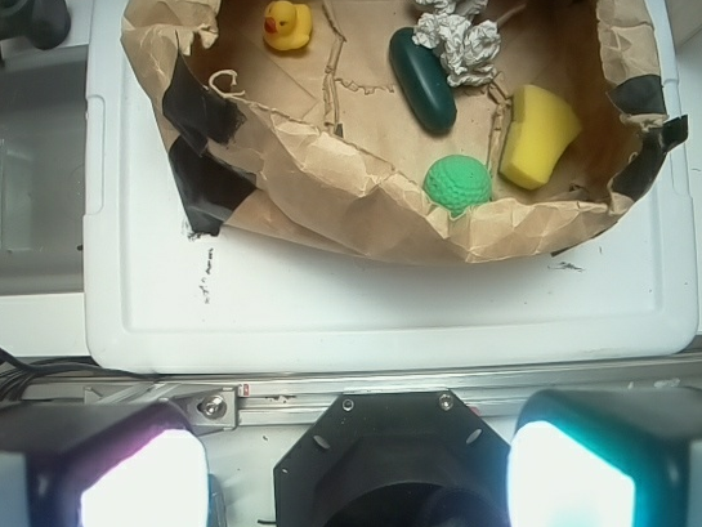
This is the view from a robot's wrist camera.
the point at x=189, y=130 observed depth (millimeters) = 179
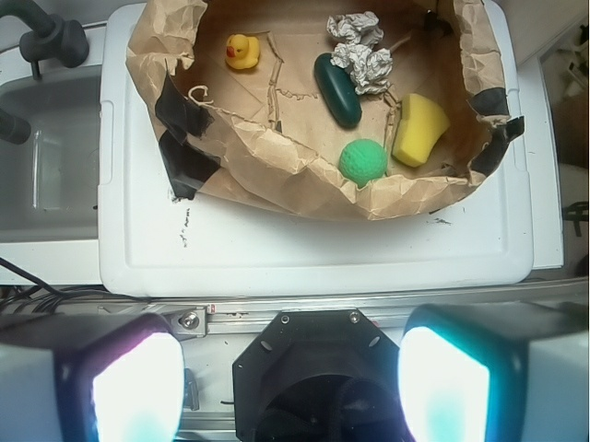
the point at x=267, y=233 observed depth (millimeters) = 281
